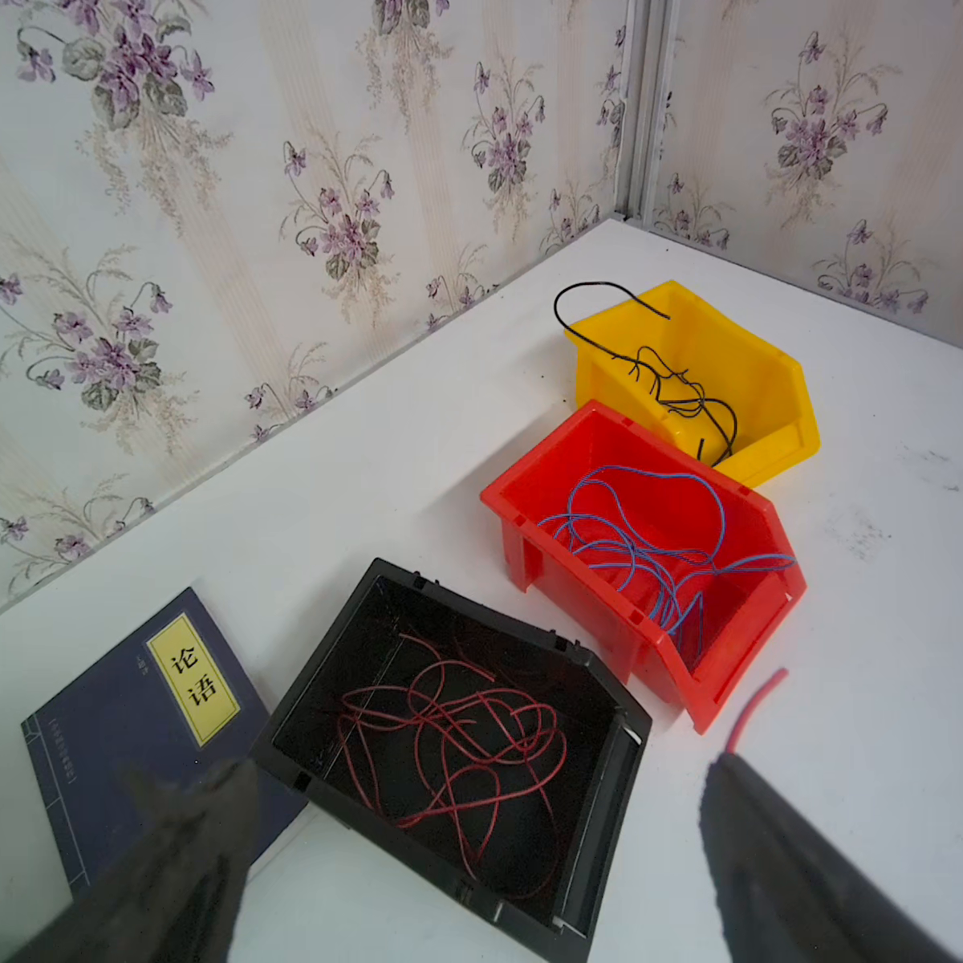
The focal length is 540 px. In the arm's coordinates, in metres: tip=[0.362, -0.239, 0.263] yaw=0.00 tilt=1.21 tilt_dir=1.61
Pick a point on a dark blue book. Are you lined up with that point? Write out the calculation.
Dark blue book: at (160, 710)
Going straight down, the gripper lands at: (517, 905)
Gap right in the image: about -0.234 m
Gap up in the image: about 0.105 m
Image right, in the arm's axes = (cos(yaw), sin(yaw)) = (cos(0.00), sin(0.00)) = (1.000, 0.000)
Image up, in the arm's axes = (-sin(yaw), cos(yaw)) = (0.000, 1.000)
Move = gap right * image right + gap up * image up = -0.234 * (1.000, 0.000) + 0.105 * (0.000, 1.000) = (-0.234, 0.105) m
New position = tip + move = (0.362, -0.239) + (-0.234, 0.105) = (0.128, -0.134) m
Length of the move = sqrt((-0.234)^2 + 0.105^2) = 0.256 m
Lined up (within 0.02 m)? 0.256 >= 0.02, so no
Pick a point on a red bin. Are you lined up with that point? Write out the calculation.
Red bin: at (749, 599)
Going straight down, the gripper lands at: (517, 905)
Gap right in the image: about 0.147 m
Gap up in the image: about 0.143 m
Image right, in the arm's axes = (cos(yaw), sin(yaw)) = (cos(0.00), sin(0.00)) = (1.000, 0.000)
Image up, in the arm's axes = (-sin(yaw), cos(yaw)) = (0.000, 1.000)
Move = gap right * image right + gap up * image up = 0.147 * (1.000, 0.000) + 0.143 * (0.000, 1.000) = (0.147, 0.143) m
New position = tip + move = (0.362, -0.239) + (0.147, 0.143) = (0.509, -0.096) m
Length of the move = sqrt(0.147^2 + 0.143^2) = 0.205 m
Lined up (within 0.02 m)? 0.205 >= 0.02, so no
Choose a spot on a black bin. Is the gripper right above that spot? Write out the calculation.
Black bin: at (604, 760)
Going straight down, the gripper lands at: (517, 905)
Gap right in the image: about 0.047 m
Gap up in the image: about 0.060 m
Image right, in the arm's axes = (cos(yaw), sin(yaw)) = (cos(0.00), sin(0.00)) = (1.000, 0.000)
Image up, in the arm's axes = (-sin(yaw), cos(yaw)) = (0.000, 1.000)
Move = gap right * image right + gap up * image up = 0.047 * (1.000, 0.000) + 0.060 * (0.000, 1.000) = (0.047, 0.060) m
New position = tip + move = (0.362, -0.239) + (0.047, 0.060) = (0.409, -0.179) m
Length of the move = sqrt(0.047^2 + 0.060^2) = 0.076 m
Lined up (within 0.02 m)? 0.076 >= 0.02, so no
